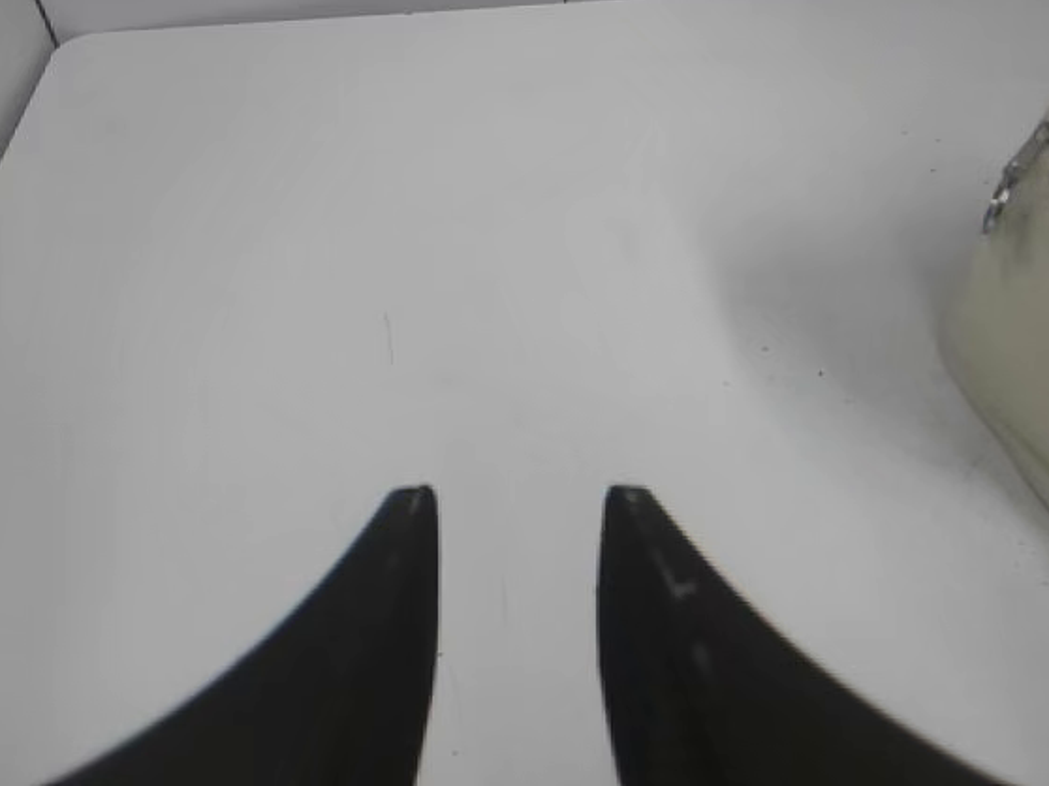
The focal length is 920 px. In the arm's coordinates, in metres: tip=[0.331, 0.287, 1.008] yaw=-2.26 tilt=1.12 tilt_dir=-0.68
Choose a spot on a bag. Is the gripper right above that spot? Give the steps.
Bag: at (1033, 337)
Going straight down, the gripper lands: below the picture
Offset right in the picture ≈ 0.208 m
Offset up in the picture ≈ 0.189 m
Picture right, in the arm's axes = (cos(yaw), sin(yaw)) = (cos(-2.26), sin(-2.26)) = (-0.636, -0.772)
Picture up, in the arm's axes = (-sin(yaw), cos(yaw)) = (0.772, -0.636)
Move = offset right × picture right + offset up × picture up = 0.208 × (-0.636, -0.772) + 0.189 × (0.772, -0.636) = (0.014, -0.281) m
Goal = tip + move = (0.331, 0.287) + (0.014, -0.281) = (0.345, 0.006) m
Length of the move = √(0.014² + (-0.281)²) = 0.281 m
Lined up (within 0.02 m)? 0.281 ≥ 0.02, so no
